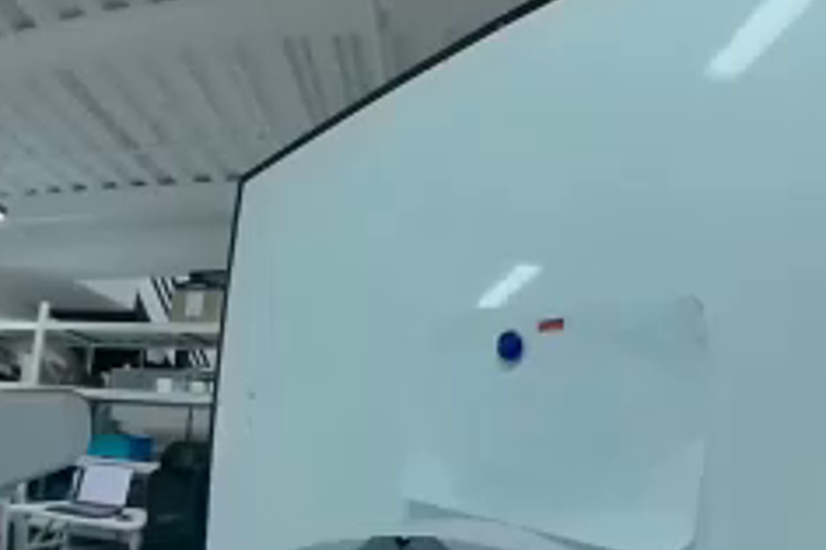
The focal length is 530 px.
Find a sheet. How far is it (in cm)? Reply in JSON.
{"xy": [607, 425], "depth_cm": 41.9}
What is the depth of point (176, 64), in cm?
230.4
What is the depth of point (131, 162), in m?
3.155
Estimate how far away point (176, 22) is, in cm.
201.4
